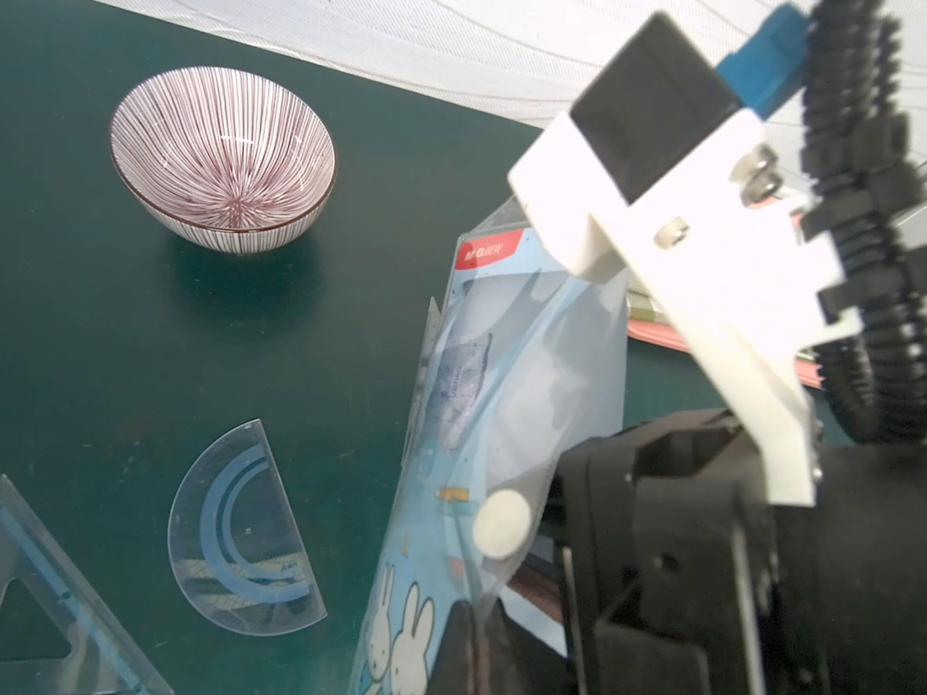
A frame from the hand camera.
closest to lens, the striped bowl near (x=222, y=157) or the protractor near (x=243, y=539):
the protractor
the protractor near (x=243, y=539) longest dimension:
9 cm
